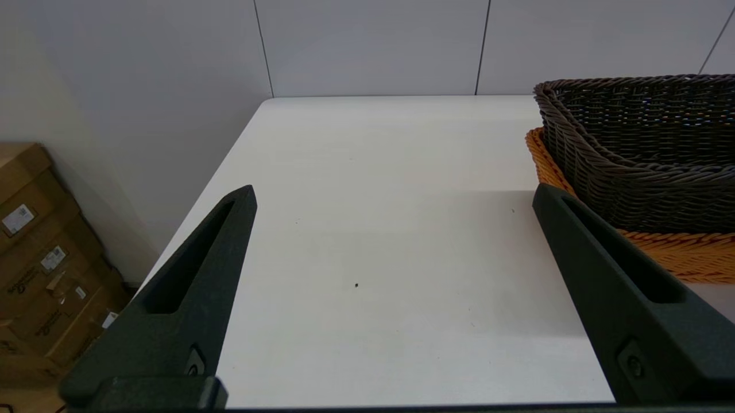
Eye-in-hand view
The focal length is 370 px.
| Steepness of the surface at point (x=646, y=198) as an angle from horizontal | 84 degrees |
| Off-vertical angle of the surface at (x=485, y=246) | 90 degrees |
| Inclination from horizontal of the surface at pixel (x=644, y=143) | 71 degrees |
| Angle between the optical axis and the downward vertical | 51 degrees |
